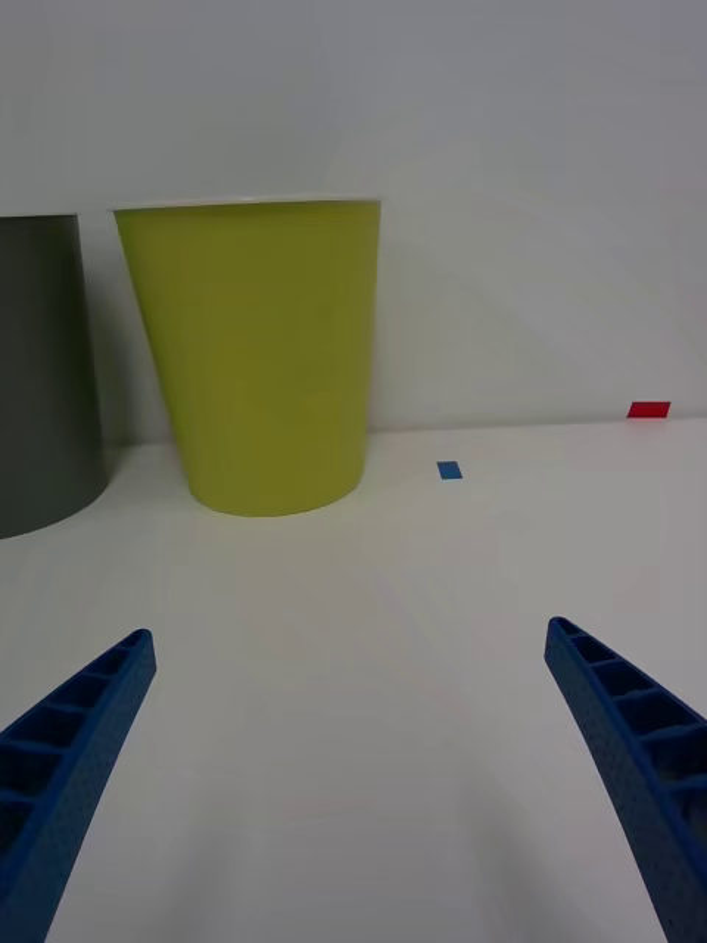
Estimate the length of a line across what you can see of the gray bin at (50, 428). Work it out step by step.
Actual size ≈ 22.8 cm
Edges: (53, 217), (53, 522)
Size in pixels = 522 - 217 = 305 px
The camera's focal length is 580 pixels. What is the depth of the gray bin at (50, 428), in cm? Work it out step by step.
Depth = focal length · actual size / size in pixels = 580 · 22.8 / 305 = 43.4 cm
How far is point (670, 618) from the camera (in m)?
0.335
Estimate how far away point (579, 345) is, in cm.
60.1
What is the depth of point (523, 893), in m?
0.204
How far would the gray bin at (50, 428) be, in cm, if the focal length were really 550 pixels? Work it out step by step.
Depth = focal length · actual size / size in pixels = 550 · 22.8 / 305 = 41.1 cm
